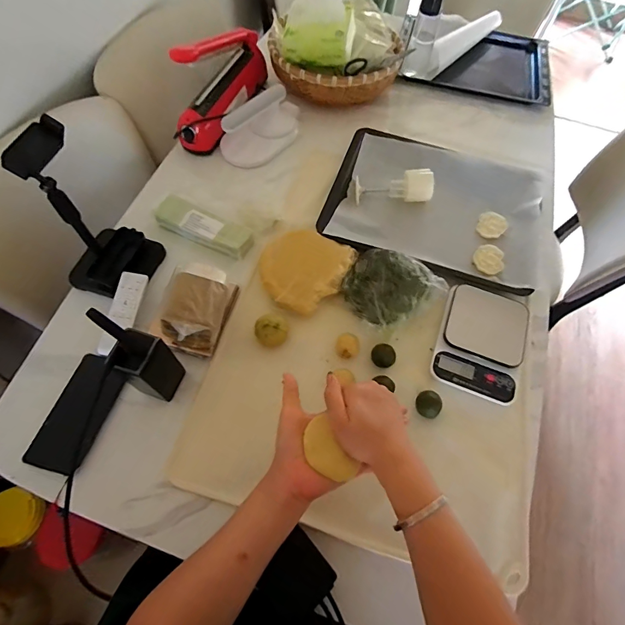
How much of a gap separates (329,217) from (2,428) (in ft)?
1.938

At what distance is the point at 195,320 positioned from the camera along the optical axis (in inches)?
20.00

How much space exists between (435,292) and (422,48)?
0.676m

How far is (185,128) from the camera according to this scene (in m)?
0.740

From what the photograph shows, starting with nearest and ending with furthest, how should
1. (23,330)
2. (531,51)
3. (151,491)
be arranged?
(151,491), (23,330), (531,51)

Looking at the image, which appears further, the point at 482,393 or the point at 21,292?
the point at 21,292

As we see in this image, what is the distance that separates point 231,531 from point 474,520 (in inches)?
12.88

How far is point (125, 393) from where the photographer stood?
55.5 centimetres

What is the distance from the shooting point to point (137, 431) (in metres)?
0.537

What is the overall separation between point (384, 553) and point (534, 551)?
0.981 m

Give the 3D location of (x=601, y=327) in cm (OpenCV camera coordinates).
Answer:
(120.2, 6.3, 156.8)

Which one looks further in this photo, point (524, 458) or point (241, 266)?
point (241, 266)

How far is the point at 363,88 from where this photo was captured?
81.5 cm

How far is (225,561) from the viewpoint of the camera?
37.4cm

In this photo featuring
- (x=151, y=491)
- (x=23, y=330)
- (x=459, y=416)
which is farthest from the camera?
(x=23, y=330)

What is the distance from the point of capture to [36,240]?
0.698 meters

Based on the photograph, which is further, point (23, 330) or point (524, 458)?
point (23, 330)

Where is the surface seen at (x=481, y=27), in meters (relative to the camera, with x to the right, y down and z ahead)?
(0.436, -0.738, 0.975)

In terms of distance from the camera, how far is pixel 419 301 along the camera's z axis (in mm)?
592

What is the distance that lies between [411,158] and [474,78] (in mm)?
381

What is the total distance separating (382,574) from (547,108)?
3.375ft

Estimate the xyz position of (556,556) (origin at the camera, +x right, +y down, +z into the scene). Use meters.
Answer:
(0.730, 0.728, 1.125)

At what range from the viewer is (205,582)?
36.6 centimetres
